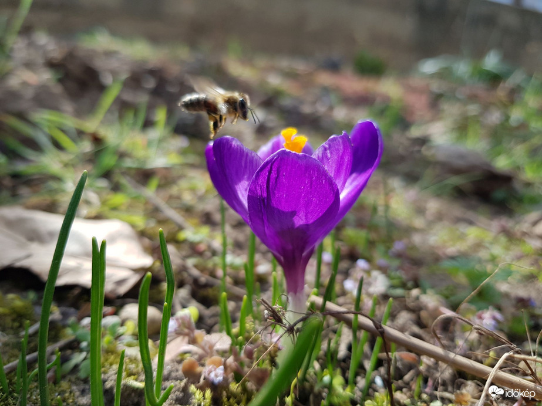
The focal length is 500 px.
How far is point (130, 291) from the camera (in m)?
0.17
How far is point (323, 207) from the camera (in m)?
0.12
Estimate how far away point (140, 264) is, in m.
0.17
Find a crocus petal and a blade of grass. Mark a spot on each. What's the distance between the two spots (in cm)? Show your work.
Crocus petal: at (291, 203), depth: about 11.6 cm
Blade of grass: at (165, 311), depth: about 11.2 cm
Gap in the image plane: about 3.7 cm
Depth gap = 11.6 - 11.2 = 0.4 cm
Straight-line distance = sqrt(gap in the image plane^2 + depth gap^2) = sqrt(3.7^2 + 0.4^2) = 3.7 cm
